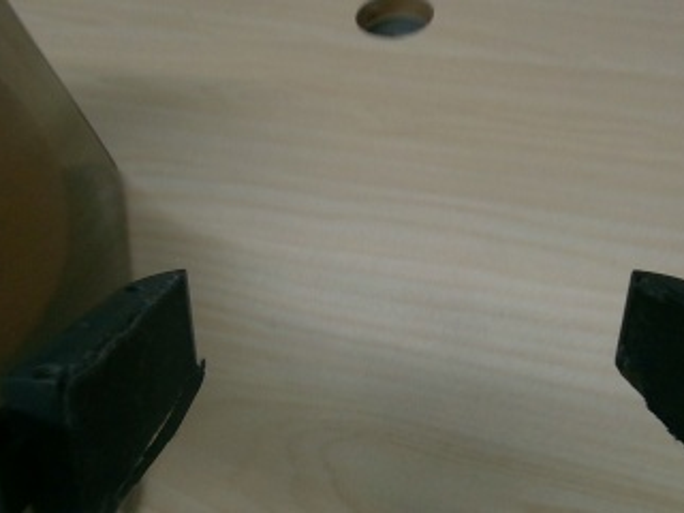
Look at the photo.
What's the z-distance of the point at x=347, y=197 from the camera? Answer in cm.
Roughly 22.5 cm.
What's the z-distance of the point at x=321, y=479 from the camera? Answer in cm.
Roughly 16.3 cm.
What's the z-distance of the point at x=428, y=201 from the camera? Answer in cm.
Roughly 21.7 cm.
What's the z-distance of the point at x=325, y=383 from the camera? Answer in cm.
Roughly 18.0 cm.
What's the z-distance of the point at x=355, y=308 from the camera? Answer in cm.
Roughly 19.4 cm.
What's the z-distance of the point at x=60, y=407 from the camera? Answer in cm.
Roughly 5.8 cm.
